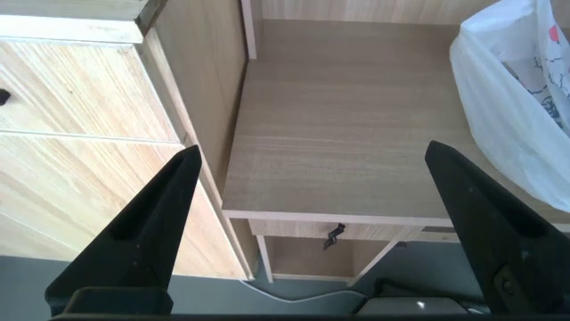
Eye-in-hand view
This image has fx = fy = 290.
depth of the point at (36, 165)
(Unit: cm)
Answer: roughly 39.5 cm
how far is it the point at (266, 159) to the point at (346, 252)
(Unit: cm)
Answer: roughly 63.2 cm
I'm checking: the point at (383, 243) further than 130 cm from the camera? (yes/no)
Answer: no
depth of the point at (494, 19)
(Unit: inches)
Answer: roughly 18.1 in
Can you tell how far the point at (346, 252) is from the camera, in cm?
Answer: roughly 95.9 cm
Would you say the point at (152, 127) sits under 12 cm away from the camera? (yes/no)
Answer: no
